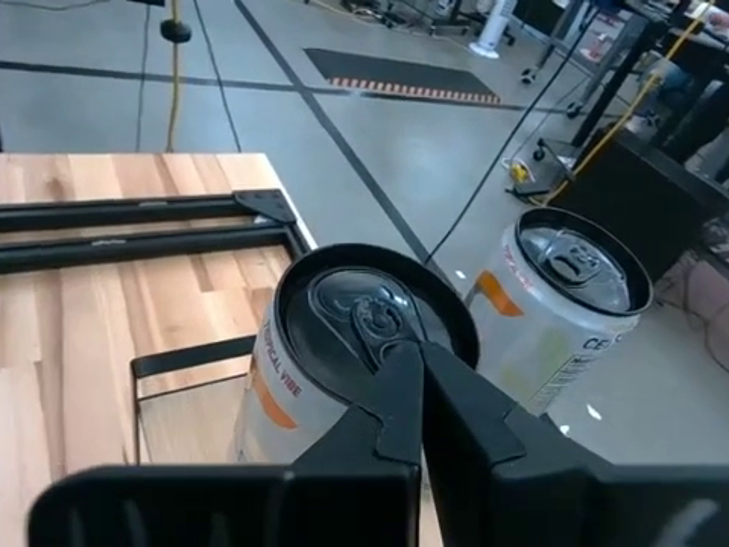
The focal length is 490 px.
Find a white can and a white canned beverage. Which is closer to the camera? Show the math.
White can: pixel (353, 283), depth ≈ 13.6 cm
White canned beverage: pixel (558, 298), depth ≈ 16.1 cm
Compare the depths: 13.6 < 16.1
Closer: white can
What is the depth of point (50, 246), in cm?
45.4
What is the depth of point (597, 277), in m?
0.172
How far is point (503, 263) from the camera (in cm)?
17.6
